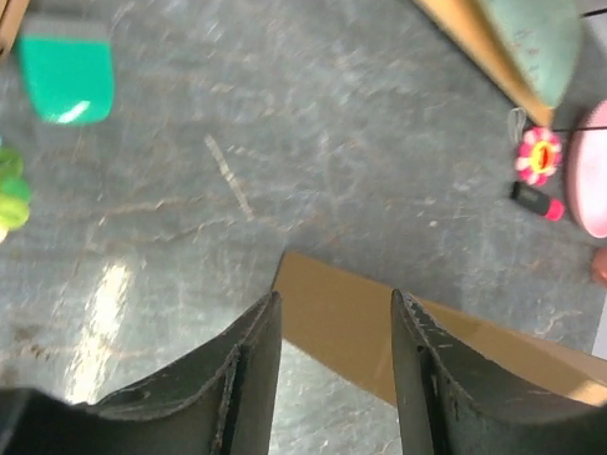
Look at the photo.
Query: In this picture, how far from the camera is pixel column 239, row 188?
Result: 35.4cm
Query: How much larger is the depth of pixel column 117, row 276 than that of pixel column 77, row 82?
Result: 4.2cm
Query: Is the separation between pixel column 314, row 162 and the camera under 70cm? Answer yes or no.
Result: yes
